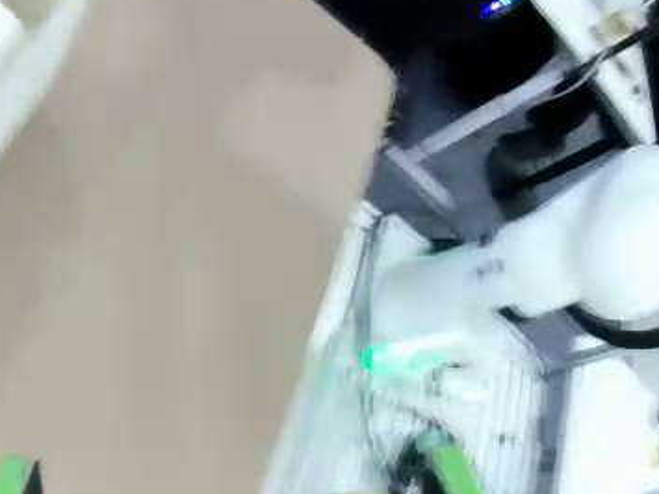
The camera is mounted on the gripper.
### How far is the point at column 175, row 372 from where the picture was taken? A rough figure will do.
0.50 m.

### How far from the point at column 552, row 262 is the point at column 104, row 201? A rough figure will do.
0.47 m.

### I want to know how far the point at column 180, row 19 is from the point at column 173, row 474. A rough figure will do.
0.42 m.

